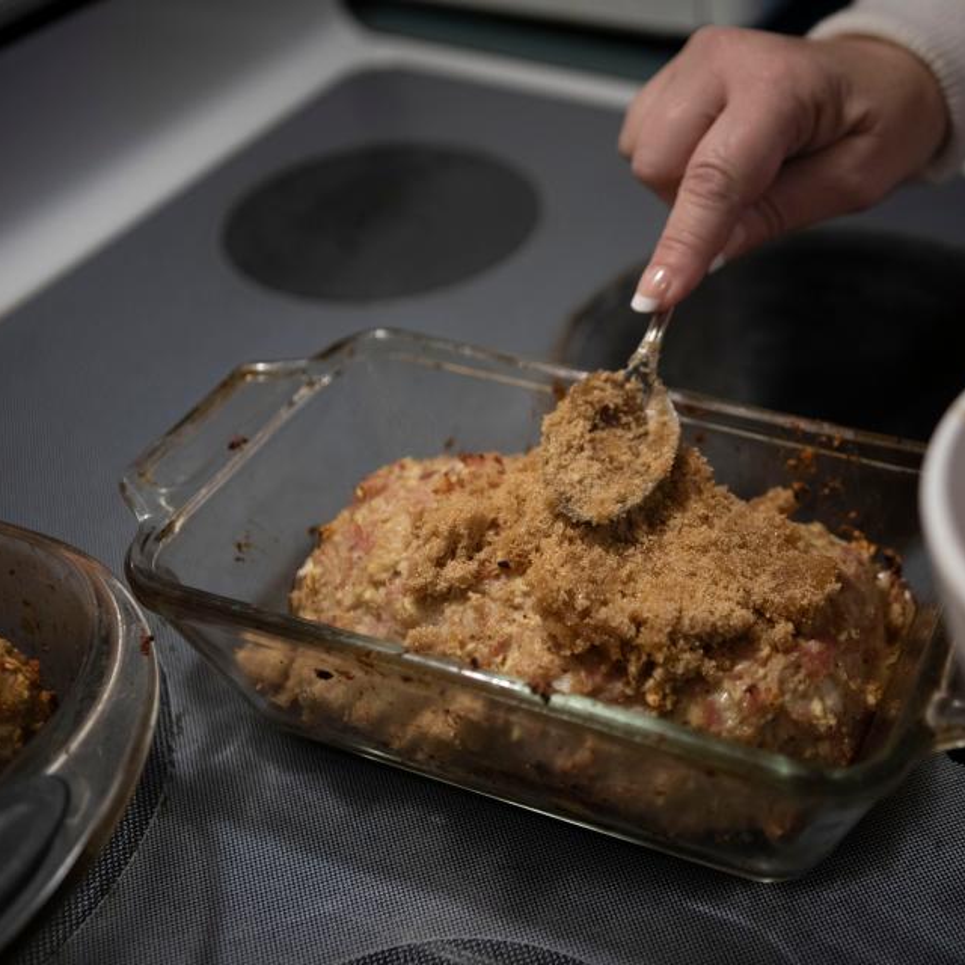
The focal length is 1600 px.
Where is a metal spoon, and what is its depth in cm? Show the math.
Position in the image: (614, 439)
Endpoints: (575, 519), (670, 311)
Size in pixels = √((670 − 575)² + (519 − 311)²) = 229 px
True size ≈ 6.5 cm
Depth = focal length × true size ÷ size in pixels = 1600 × 6.5 ÷ 229 = 45.4 cm
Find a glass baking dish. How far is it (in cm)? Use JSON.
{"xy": [454, 709], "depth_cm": 42.1}
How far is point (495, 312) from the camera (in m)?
0.638
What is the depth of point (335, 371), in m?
0.519
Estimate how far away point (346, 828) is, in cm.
44.7
